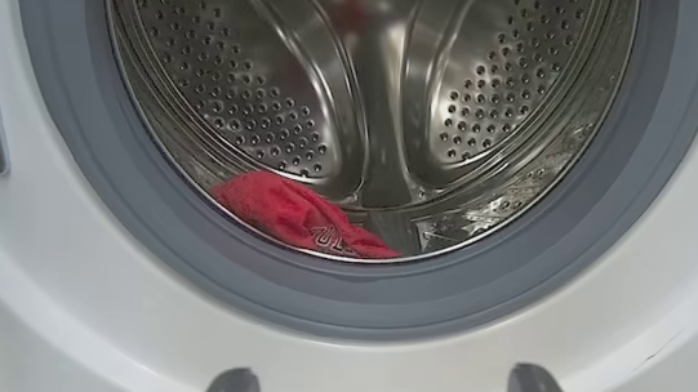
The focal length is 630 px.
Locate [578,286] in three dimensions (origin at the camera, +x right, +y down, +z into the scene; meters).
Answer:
(0.143, 0.056, 0.381)

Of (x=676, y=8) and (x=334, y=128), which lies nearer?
(x=676, y=8)

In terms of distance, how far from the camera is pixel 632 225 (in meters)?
0.37

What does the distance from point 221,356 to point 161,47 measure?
41.4 centimetres

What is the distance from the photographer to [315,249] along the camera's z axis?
1.501 feet

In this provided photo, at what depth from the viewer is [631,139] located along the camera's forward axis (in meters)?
0.35

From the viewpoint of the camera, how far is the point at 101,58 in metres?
0.34

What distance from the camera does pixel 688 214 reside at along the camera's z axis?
35.9cm

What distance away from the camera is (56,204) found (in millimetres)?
358

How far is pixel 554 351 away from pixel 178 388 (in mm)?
249

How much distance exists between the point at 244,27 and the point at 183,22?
63 millimetres

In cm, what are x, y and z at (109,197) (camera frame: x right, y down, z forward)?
(-13.1, 0.2, 35.5)

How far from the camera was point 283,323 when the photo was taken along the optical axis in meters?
0.39

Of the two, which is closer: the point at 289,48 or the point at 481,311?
the point at 481,311

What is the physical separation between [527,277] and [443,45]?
1.178 ft

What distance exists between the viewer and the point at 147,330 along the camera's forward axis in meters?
0.39

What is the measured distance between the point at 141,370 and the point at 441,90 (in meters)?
0.43

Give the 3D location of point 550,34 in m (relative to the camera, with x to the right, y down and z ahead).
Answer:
(0.207, -0.162, 0.674)

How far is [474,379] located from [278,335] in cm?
13.5

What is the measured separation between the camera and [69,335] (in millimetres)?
377
